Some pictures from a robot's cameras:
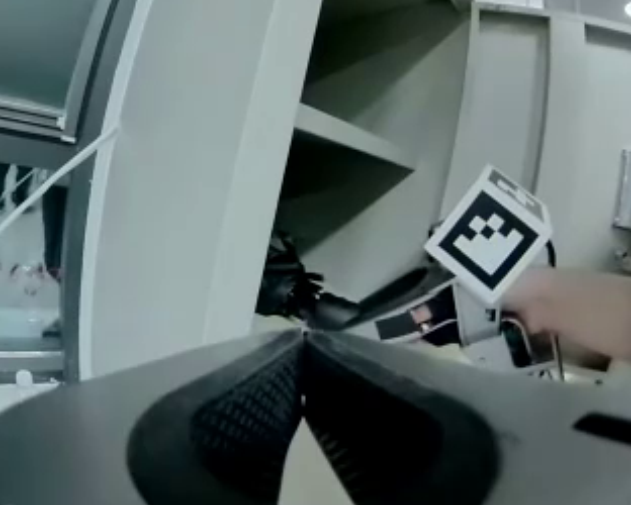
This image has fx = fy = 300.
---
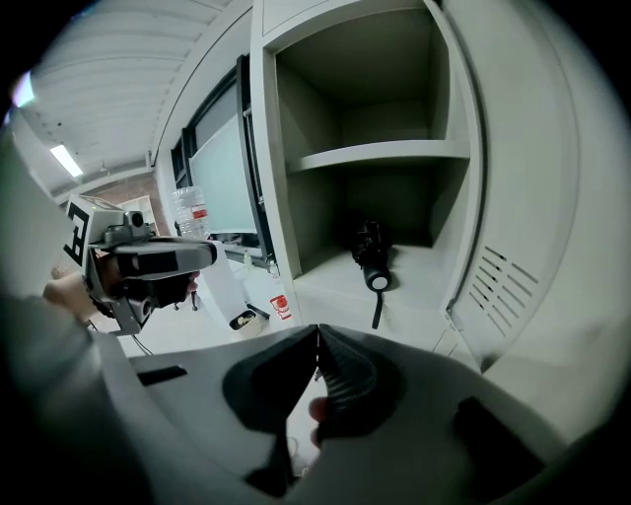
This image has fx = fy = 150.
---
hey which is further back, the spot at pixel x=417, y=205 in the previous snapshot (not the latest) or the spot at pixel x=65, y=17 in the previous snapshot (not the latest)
The spot at pixel x=65, y=17 in the previous snapshot (not the latest).
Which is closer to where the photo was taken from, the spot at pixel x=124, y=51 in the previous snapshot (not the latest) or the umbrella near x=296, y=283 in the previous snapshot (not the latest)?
The umbrella near x=296, y=283 in the previous snapshot (not the latest).
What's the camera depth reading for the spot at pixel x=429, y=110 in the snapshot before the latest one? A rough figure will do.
About 357 mm.
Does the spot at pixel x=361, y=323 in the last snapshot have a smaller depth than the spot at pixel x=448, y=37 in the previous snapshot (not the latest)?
Yes.
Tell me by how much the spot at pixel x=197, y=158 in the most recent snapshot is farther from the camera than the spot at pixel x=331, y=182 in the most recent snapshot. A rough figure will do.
About 1312 mm.
